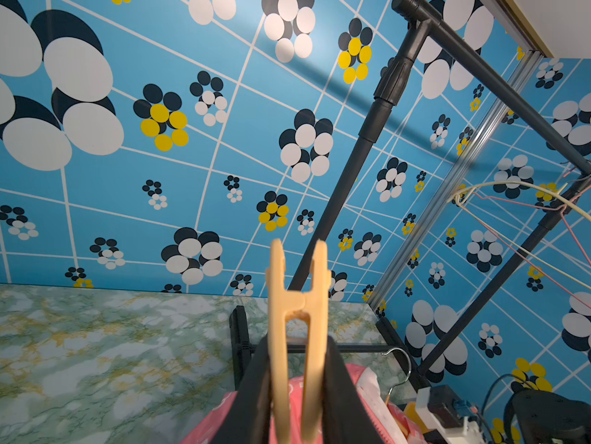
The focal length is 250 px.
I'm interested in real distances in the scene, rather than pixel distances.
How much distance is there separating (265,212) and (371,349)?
1.773 feet

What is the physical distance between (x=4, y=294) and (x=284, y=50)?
738 mm

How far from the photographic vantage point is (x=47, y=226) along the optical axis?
1.689ft

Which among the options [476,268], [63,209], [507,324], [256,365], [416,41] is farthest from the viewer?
[476,268]

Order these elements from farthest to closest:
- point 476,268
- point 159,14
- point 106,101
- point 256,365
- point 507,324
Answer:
point 476,268, point 507,324, point 106,101, point 159,14, point 256,365

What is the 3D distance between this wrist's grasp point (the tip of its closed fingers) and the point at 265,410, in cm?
2.7

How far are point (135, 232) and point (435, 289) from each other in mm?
929

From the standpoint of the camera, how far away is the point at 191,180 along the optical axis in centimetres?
56.9

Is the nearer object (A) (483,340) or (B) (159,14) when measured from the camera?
(B) (159,14)

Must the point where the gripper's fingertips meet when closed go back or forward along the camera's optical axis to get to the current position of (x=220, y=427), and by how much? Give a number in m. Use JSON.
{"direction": "back", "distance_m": 0.038}

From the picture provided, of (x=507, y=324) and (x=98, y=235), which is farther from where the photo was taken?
(x=507, y=324)

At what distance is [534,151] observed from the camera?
69.1 cm

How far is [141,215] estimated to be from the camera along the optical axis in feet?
1.87

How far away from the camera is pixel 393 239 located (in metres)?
0.94

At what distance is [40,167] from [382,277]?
106.0 cm

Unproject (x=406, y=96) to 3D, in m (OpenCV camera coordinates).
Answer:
(0.300, -0.319, 0.659)

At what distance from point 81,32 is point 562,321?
3.703ft

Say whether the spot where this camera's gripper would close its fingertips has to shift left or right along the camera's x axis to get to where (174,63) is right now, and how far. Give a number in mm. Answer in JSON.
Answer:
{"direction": "left", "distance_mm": 226}

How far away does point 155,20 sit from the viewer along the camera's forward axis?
1.346 ft

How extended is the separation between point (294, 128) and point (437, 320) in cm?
75.0

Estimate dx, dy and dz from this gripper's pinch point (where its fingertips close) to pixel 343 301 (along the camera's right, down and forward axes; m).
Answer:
(0.197, 0.251, 0.925)

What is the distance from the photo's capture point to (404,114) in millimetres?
685

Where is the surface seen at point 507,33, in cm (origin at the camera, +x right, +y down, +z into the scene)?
(58.0, -48.3, 65.9)

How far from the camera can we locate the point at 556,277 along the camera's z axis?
0.62 m

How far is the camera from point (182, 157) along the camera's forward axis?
0.54 m

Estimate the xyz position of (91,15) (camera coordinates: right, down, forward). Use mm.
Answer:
(-333, -314, 382)

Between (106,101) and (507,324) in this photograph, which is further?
(507,324)
